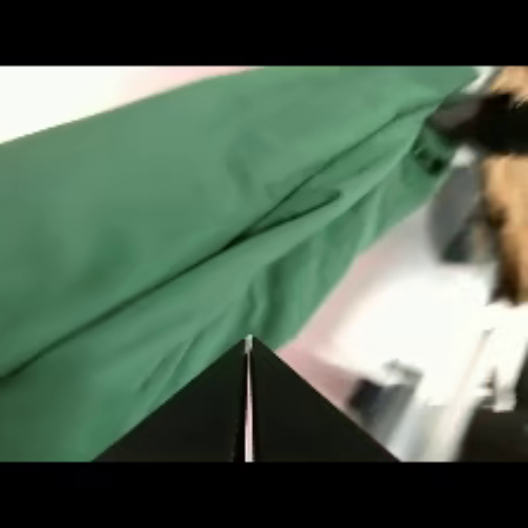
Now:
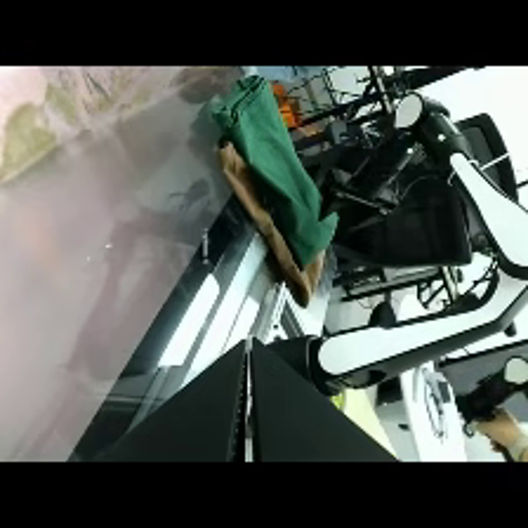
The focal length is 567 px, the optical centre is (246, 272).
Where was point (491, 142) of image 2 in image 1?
out of view
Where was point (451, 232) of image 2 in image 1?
out of view
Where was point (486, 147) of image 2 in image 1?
out of view
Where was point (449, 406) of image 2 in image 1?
out of view
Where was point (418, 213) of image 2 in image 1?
out of view
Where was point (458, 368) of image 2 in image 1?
out of view
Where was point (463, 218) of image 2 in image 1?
out of view
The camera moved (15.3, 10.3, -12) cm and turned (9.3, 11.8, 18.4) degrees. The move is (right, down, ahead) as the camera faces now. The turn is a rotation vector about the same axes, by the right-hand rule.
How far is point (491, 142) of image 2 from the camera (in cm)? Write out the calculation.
In image 1: out of view, so can't triangulate
Estimated depth ≈ 156.0 cm
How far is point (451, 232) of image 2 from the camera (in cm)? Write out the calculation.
In image 1: out of view, so can't triangulate
Estimated depth ≈ 166.0 cm
